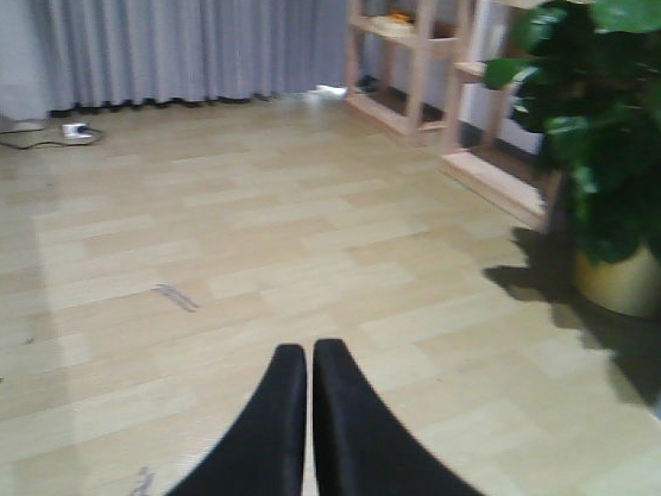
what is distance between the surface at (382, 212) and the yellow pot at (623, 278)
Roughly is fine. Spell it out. Eighty-six centimetres
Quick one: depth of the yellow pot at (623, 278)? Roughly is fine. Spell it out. One hundred seventy centimetres
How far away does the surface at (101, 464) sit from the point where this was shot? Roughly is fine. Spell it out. One hundred nineteen centimetres
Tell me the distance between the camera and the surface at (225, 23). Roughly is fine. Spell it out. Three hundred six centimetres
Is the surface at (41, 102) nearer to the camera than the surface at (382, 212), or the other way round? The surface at (382, 212)
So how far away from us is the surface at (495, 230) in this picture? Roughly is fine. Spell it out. Two hundred nineteen centimetres
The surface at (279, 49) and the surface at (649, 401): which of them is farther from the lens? The surface at (279, 49)
